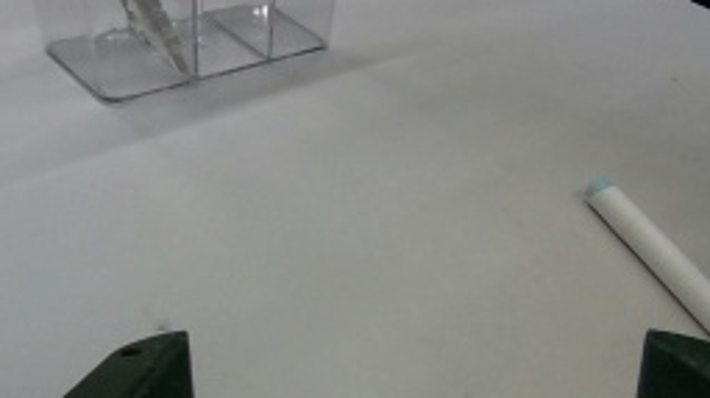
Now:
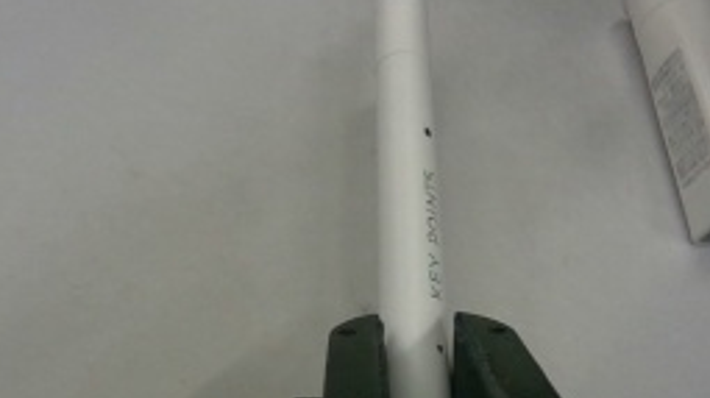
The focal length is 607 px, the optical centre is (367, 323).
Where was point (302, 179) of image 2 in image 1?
[610, 237]
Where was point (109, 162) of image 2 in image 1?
[500, 217]
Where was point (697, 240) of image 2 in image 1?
out of view
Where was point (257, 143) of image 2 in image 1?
[578, 216]
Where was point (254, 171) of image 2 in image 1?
[582, 230]
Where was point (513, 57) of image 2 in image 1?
[707, 187]
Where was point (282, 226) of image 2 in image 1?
[609, 260]
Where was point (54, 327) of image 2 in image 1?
[503, 294]
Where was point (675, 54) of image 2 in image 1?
out of view
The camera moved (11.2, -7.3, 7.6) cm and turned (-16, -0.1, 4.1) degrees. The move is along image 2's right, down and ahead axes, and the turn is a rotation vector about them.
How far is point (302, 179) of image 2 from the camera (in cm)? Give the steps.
In image 1: (610, 237)
Lens distortion: small
With the camera's turn undone = (610, 237) rotated by (16, 0.1, -4.1) degrees = (619, 32)
Shift in x = 619 - 302 = 317 px
Pixels from centre = 619 - 367 = 252 px
Depth = (focal length * move right - pixels from centre * move ahead) / shift = (607 * 11.2 - 252 * 7.6) / 317 = (6798.4 - 1915.2) / 317 = 4883.2 / 317 = 15.4 cm
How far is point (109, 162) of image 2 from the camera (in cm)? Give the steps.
In image 1: (500, 217)
Lens distortion: small
With the camera's turn undone = (500, 217) rotated by (16, 0.1, -4.1) degrees = (499, 18)
Shift in x = 499 - 109 = 390 px
Pixels from centre = 499 - 367 = 132 px
Depth = (focal length * move right - pixels from centre * move ahead) / shift = (607 * 11.2 - 132 * 7.6) / 390 = (6798.4 - 1003.2) / 390 = 5795.2 / 390 = 14.9 cm
